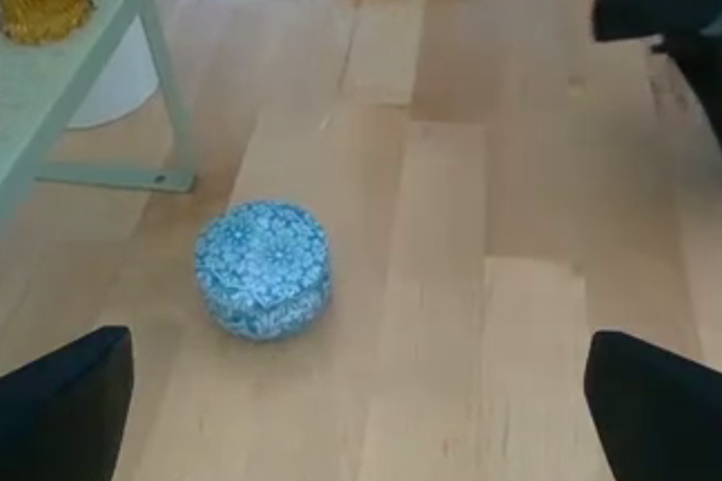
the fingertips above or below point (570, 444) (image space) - above
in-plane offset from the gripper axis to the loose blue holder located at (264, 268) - 22 millimetres to the left and 68 millimetres down
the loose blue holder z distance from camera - 319 millimetres
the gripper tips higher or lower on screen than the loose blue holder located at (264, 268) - lower
